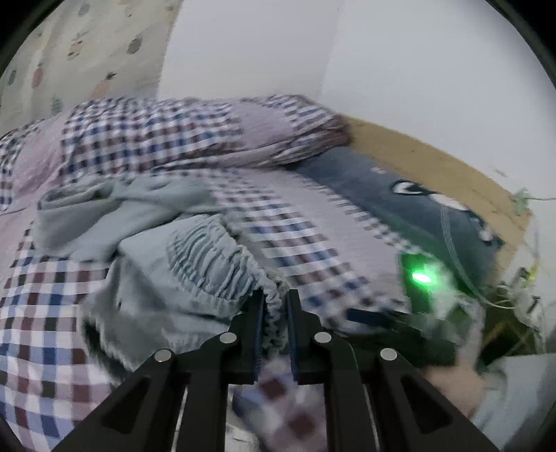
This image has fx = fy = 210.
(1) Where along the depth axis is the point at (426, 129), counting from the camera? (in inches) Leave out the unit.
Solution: 29.7
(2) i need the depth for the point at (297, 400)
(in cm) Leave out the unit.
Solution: 17.1
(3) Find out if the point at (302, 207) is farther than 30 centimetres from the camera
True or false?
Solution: true
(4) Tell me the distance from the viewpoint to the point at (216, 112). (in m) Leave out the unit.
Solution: 0.653
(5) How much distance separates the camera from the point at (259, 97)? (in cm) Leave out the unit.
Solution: 93.6
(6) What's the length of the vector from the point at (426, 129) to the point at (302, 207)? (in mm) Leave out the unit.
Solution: 830
